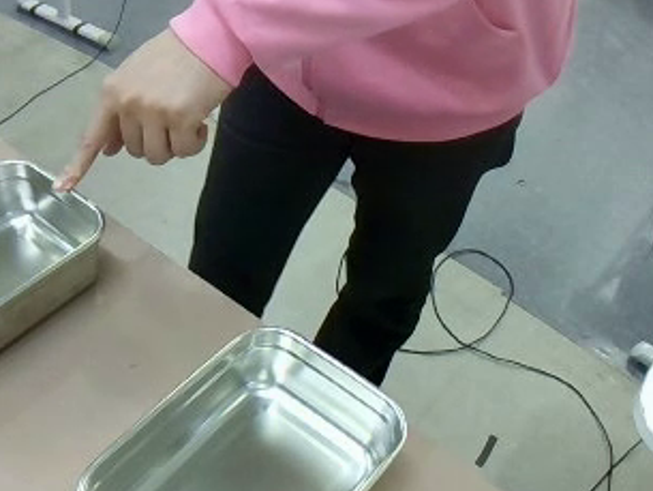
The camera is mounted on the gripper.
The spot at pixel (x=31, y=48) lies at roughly 247.7 cm from the camera.
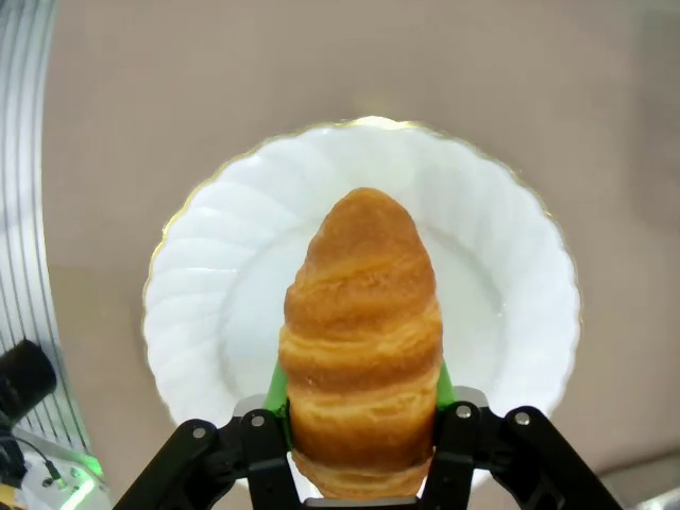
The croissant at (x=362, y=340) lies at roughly 10.1 cm from the camera.
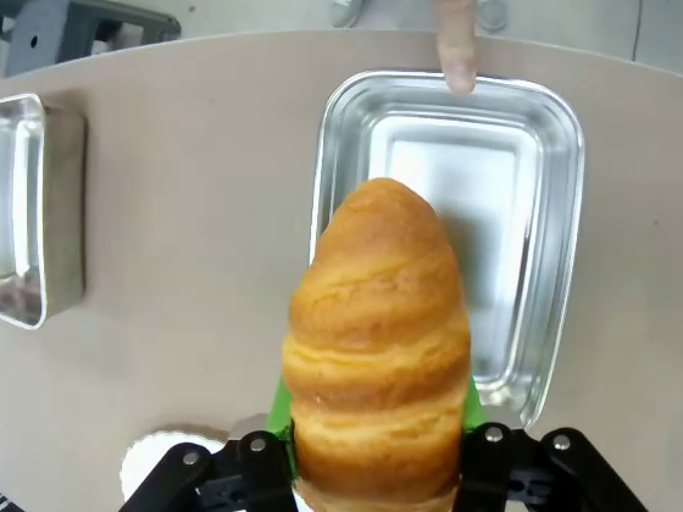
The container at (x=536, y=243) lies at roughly 23.8 cm from the camera.
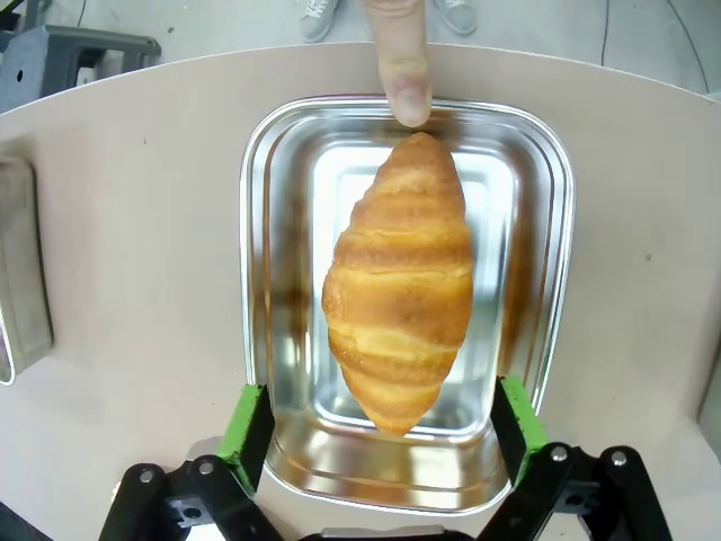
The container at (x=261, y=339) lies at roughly 17.8 cm from the camera.
